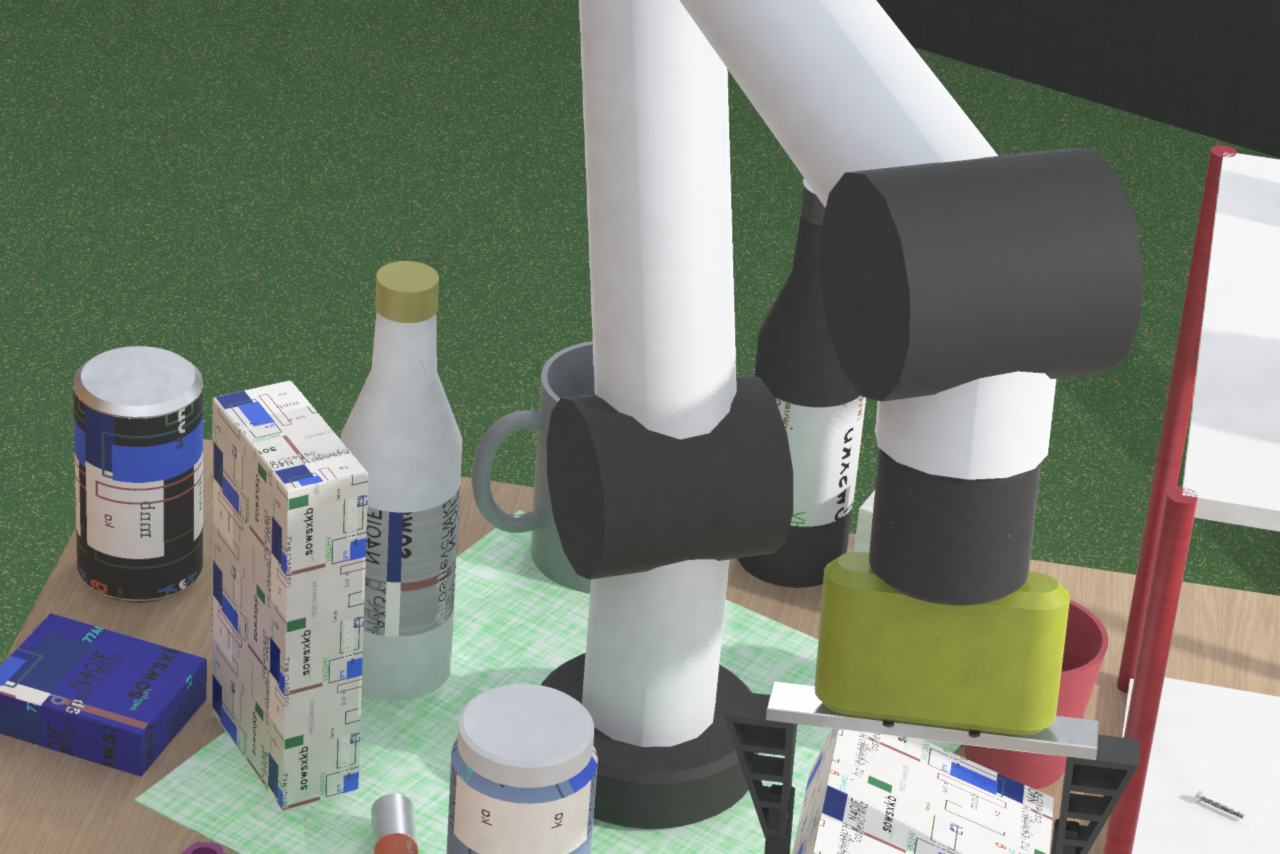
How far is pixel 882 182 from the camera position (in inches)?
50.24

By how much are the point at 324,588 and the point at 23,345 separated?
7.149 ft

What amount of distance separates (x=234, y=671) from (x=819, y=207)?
377mm

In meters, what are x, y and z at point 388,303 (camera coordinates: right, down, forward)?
(-0.120, -0.059, 1.668)

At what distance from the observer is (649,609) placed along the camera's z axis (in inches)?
65.12

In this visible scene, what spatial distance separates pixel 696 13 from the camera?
145.7 cm

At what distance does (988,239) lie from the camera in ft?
4.156

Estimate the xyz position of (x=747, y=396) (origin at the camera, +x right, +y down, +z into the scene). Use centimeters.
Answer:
(5.0, -1.4, 163.7)

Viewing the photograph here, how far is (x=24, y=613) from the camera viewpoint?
333.4 centimetres

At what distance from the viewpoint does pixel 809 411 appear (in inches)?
71.77

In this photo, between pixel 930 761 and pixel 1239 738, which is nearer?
pixel 930 761

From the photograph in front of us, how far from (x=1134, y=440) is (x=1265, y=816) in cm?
202.6

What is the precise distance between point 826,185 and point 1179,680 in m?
0.561

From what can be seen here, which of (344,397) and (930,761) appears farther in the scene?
(344,397)

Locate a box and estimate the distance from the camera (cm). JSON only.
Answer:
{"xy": [288, 593], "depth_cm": 162.2}

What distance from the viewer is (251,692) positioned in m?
1.694

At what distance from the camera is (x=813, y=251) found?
1.791m
